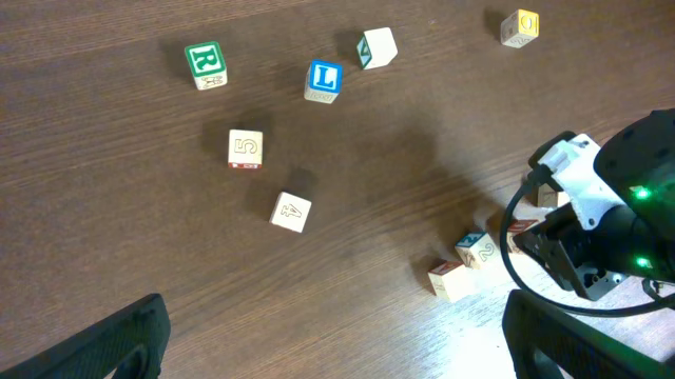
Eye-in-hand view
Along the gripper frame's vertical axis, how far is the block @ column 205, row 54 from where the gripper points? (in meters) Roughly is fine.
Move the gripper 0.05 meters up.
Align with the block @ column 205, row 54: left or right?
That's left.
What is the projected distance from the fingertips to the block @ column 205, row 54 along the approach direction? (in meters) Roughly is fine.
About 0.26 meters along the axis.
